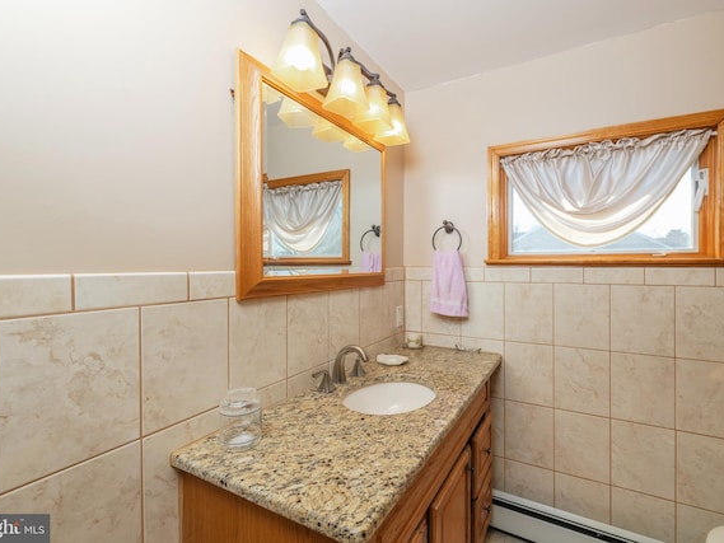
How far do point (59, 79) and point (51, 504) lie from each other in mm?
803

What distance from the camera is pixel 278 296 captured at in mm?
1112

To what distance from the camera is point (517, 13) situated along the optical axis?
1.33m

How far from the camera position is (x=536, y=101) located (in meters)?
1.62

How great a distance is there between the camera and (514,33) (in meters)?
1.45

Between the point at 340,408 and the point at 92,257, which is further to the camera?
the point at 340,408

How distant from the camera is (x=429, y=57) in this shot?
1.63 metres

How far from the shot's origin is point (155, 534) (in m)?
0.79

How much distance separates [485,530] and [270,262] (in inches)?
62.8

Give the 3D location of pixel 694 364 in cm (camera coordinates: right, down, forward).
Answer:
(137, 38, 134)

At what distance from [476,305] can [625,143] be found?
0.99 metres

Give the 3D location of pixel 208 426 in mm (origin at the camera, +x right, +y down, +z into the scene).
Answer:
(-412, 417, 900)

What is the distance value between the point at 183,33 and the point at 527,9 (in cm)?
129

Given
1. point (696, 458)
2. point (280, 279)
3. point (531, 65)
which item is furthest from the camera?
point (531, 65)

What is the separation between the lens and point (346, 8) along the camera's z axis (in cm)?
133

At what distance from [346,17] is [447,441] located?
1662 millimetres

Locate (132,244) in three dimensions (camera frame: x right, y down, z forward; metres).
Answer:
(-0.51, -0.06, 0.76)

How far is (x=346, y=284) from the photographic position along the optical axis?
1.42m

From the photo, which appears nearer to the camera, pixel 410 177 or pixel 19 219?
pixel 19 219

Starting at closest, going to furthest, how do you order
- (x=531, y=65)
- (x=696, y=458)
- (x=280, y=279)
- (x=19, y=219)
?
(x=19, y=219) → (x=280, y=279) → (x=696, y=458) → (x=531, y=65)

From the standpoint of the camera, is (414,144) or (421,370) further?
(414,144)

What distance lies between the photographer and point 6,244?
1.95 ft

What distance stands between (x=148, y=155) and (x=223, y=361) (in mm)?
556
